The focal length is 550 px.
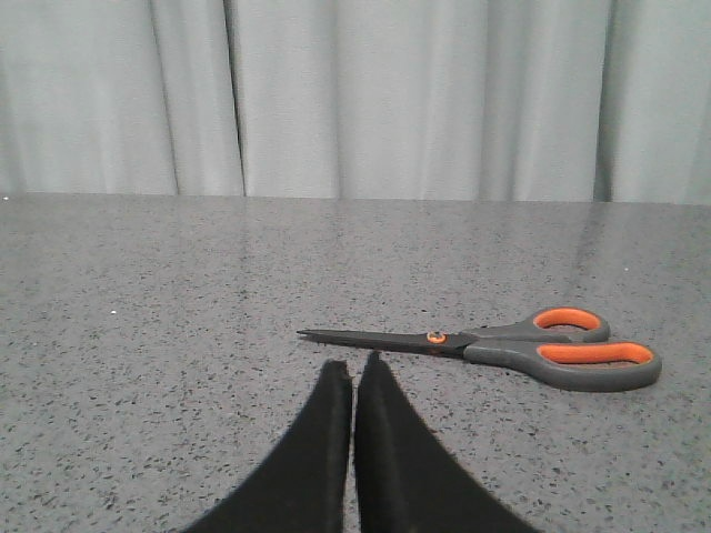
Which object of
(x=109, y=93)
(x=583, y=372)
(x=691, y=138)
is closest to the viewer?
(x=583, y=372)

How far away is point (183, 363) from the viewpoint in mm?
299

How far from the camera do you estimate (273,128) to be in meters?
0.583

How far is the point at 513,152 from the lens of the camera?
62.3cm

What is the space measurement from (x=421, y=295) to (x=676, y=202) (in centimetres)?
41.9

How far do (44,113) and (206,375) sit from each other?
0.435m

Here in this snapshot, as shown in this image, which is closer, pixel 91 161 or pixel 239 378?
pixel 239 378

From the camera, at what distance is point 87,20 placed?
0.542 m

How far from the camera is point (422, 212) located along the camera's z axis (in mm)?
578

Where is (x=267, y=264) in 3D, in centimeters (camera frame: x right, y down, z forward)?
(-7.0, 1.6, 43.1)

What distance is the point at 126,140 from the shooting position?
581 millimetres

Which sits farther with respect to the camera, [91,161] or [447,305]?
[91,161]

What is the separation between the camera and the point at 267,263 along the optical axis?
1.423ft

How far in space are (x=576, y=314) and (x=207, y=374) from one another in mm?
228

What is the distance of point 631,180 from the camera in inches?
24.82

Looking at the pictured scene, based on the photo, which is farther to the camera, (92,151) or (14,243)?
(92,151)

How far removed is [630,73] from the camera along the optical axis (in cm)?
59.7

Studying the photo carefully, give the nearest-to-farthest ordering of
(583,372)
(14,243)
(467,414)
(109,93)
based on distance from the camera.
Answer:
(467,414) < (583,372) < (14,243) < (109,93)

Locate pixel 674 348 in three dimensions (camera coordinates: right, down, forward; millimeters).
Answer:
(192, 62, 333)

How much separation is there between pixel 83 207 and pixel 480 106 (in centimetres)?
42.3

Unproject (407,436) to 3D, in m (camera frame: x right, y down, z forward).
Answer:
(0.008, 0.029, 0.083)

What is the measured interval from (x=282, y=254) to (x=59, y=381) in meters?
0.202

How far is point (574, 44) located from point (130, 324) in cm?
50.0
